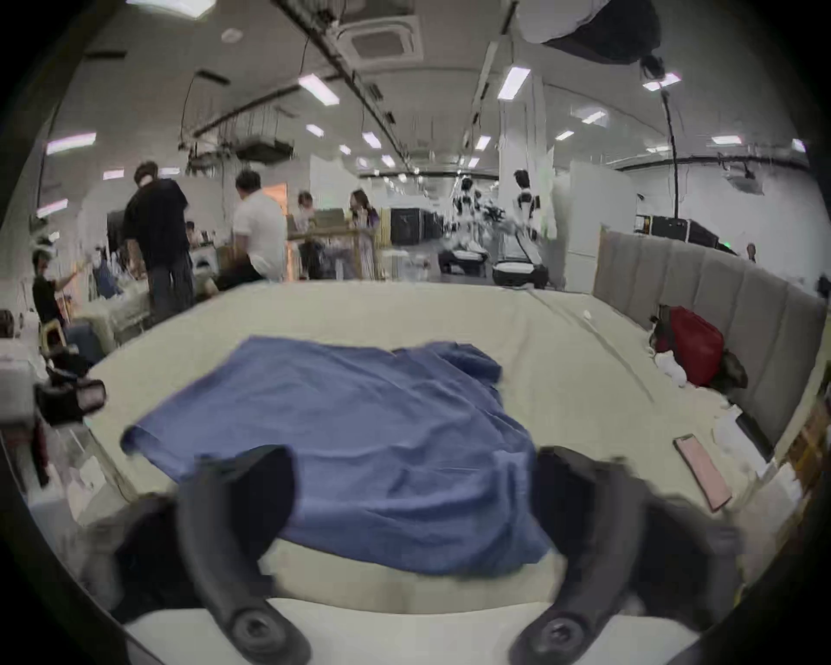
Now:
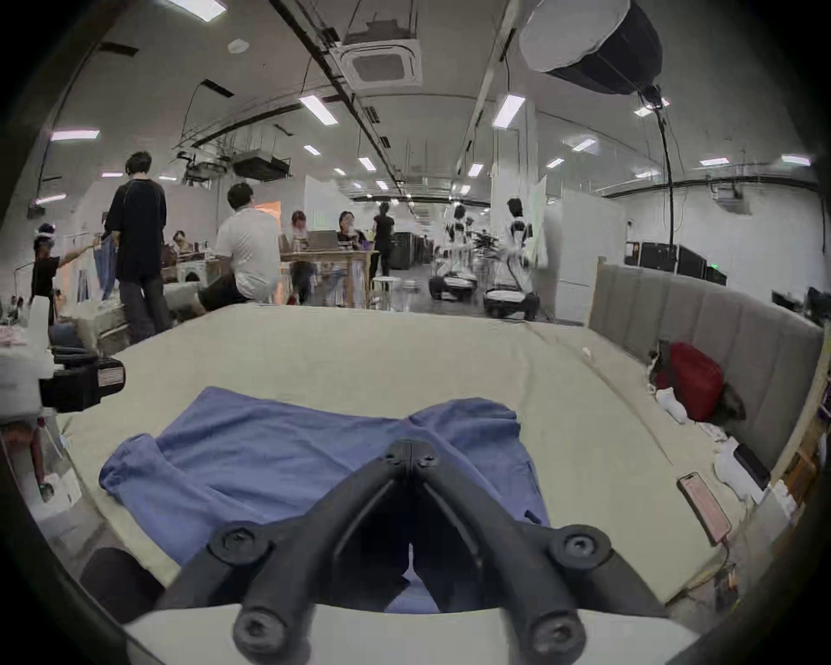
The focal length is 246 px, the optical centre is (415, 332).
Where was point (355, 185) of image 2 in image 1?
[361, 162]
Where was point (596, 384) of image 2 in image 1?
[592, 345]
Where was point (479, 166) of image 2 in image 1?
[487, 139]
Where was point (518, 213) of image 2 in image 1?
[525, 185]
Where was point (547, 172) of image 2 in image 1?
[555, 144]
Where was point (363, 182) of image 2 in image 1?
[369, 159]
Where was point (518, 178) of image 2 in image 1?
[526, 151]
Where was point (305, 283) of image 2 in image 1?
[314, 262]
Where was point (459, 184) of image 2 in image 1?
[467, 157]
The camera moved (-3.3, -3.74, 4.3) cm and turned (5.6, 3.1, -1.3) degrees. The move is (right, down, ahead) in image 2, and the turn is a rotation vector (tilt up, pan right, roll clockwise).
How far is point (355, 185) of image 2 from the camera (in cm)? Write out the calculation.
Same point in image 1: (361, 162)
Lens distortion: too large to triangulate
Depth by eye ≈ 733.4 cm
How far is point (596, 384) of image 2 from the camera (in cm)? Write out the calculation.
Same point in image 1: (592, 345)
Lens distortion: too large to triangulate
Depth by eye ≈ 54.3 cm
